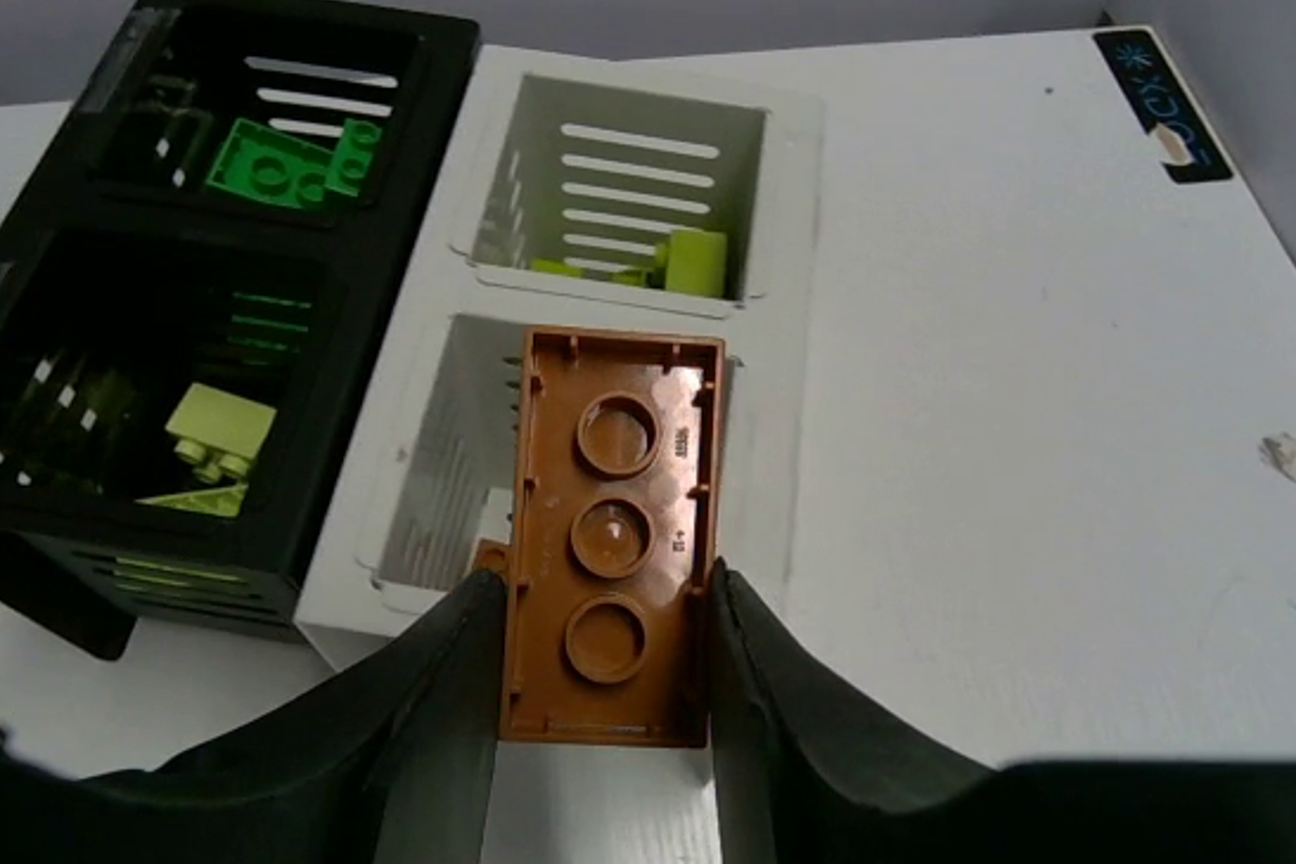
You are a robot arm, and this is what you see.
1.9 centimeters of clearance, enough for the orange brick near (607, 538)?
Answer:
nope
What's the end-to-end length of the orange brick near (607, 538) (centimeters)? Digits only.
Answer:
6.3
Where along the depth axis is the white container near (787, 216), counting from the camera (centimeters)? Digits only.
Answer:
26.1
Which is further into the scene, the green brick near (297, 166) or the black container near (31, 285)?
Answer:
green brick
